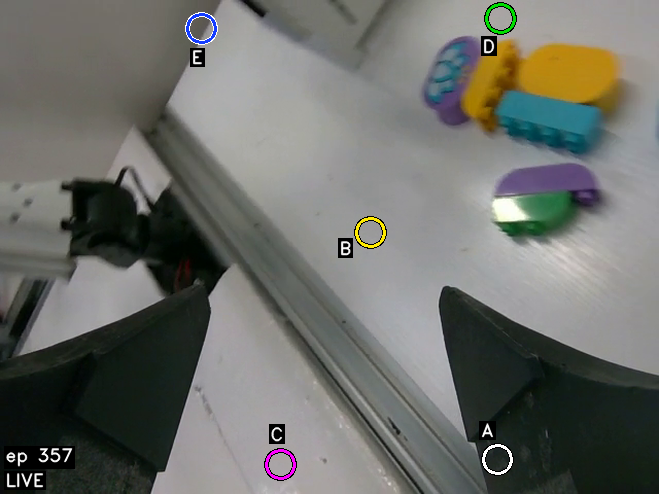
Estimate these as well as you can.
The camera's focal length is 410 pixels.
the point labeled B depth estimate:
37.9 cm.
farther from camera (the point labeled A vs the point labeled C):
The point labeled C.
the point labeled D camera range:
33.8 cm.
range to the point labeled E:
66.7 cm.
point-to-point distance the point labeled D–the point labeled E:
52.0 cm.
